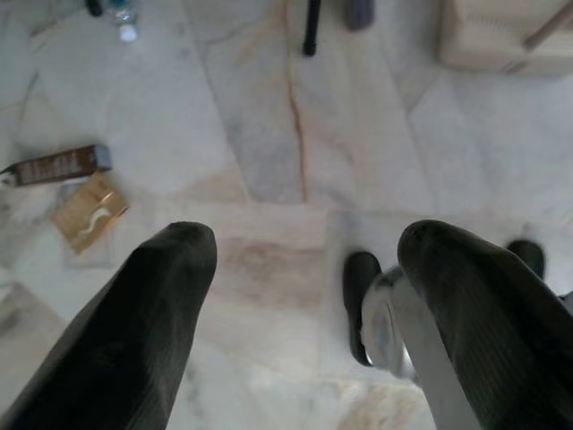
Q1. Work out how far the brown wrapper seen at (59,165) is from the camera's viewpoint. Answer in meters. No need to be exact. Answer in JSON.
A1. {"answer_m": 0.68}

Q2. The tan packet seen at (90,210) is how far from the camera (meters)? No need to be exact. Answer in JSON.
A2. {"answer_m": 0.68}

Q3. Depth estimate for the spot at (322,392), please. Answer in meters. No need to be exact. Answer in JSON.
A3. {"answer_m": 0.67}

Q4. 0.9 m — is the spot at (245,341) closer than that to the camera? Answer in JSON.
A4. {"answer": true}

